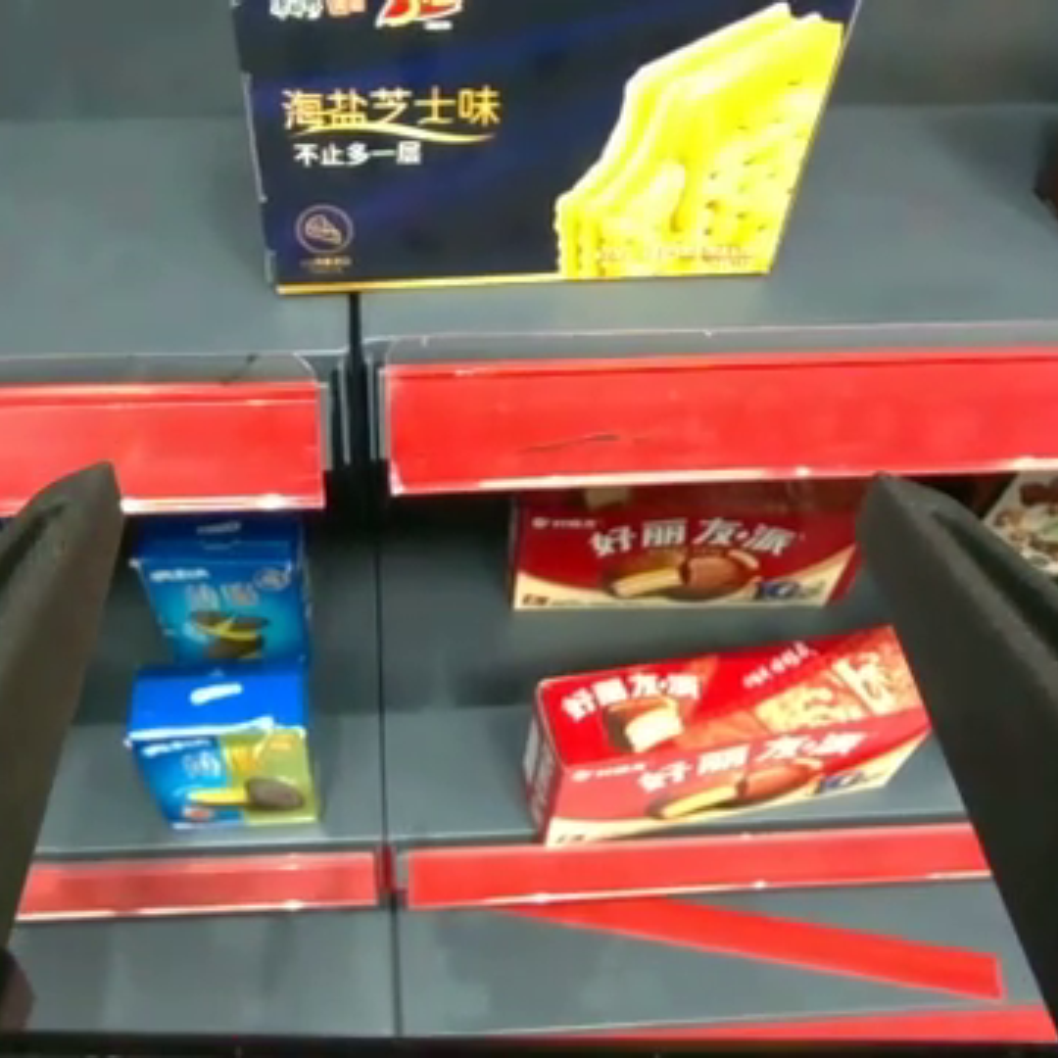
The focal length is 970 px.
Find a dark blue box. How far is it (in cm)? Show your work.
Location: (539, 133)
Endpoints: (254, 146), (809, 146)
Apparent size = 809 - 254 = 555 px
Physical size ≈ 16.4 cm
Distance from the camera = focal length · physical size / apparent size = 970 · 16.4 / 555 = 28.7 cm
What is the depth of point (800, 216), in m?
0.343
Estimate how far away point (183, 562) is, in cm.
58.9
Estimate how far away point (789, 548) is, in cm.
68.6
